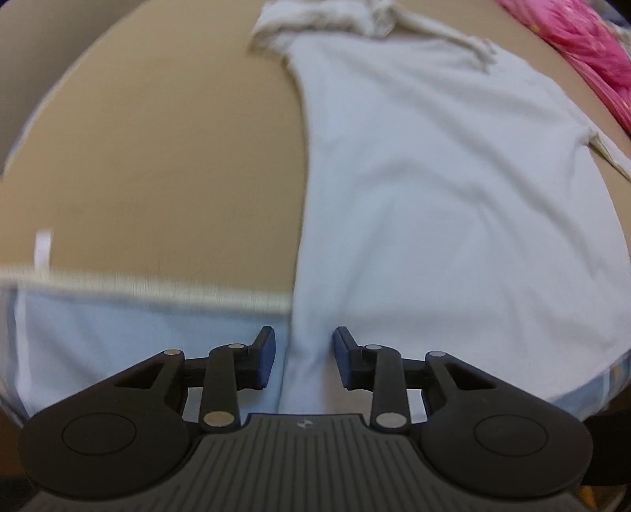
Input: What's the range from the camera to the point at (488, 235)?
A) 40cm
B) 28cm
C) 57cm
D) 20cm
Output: D
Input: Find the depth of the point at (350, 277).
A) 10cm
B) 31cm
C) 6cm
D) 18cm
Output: D
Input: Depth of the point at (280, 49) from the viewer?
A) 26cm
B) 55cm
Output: A
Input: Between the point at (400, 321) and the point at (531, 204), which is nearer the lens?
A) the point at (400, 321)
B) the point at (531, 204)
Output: A
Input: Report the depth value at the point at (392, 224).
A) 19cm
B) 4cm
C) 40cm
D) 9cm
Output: A
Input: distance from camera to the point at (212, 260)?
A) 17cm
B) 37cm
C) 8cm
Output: A
